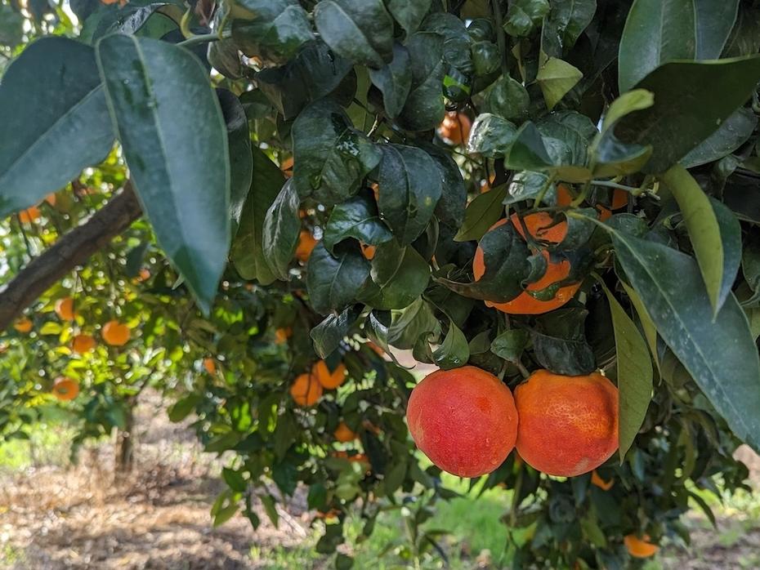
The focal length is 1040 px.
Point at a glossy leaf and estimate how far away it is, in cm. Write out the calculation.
Pixel: (181, 162)
Endpoints: (139, 40), (207, 309)
Apparent span = √((207 − 139)² + (309 − 40)²) = 277 px
Physical span ≈ 10.9 cm
Depth = focal length × physical span / apparent span = 1040 × 10.9 / 277 = 40.9 cm
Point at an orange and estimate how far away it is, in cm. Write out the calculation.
Pixel: (463, 420)
Endpoints: (420, 382), (506, 458)
Apparent span = √((506 − 420)² + (458 − 382)²) = 115 px
Physical span ≈ 6.5 cm
Depth = focal length × physical span / apparent span = 1040 × 6.5 / 115 = 58.8 cm
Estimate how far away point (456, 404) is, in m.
0.584
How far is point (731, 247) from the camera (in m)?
0.450
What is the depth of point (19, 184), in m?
0.419
